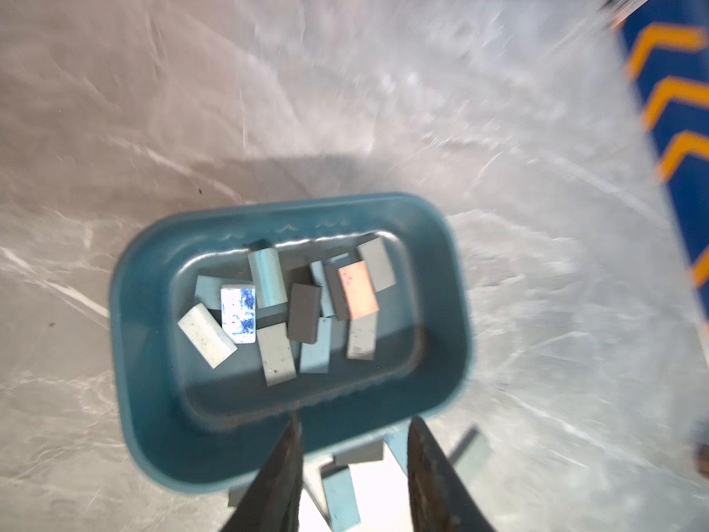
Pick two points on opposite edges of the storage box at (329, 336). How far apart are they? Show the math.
Actual span ≈ 24.4 cm
Edge pixels: (113, 363), (469, 319)
Span in pixels = √((469 - 113)² + (363 - 319)²) = 359 px
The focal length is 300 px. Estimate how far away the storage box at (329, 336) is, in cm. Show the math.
Distance from the camera = focal length · actual span / span in pixels = 300 · 24.4 / 359 = 20.4 cm
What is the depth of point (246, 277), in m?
0.257
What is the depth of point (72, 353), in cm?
22.3
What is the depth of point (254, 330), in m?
0.244
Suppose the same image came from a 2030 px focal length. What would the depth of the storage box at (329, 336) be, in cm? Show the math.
Distance from the camera = focal length · actual span / span in pixels = 2030 · 24.4 / 359 = 138.0 cm
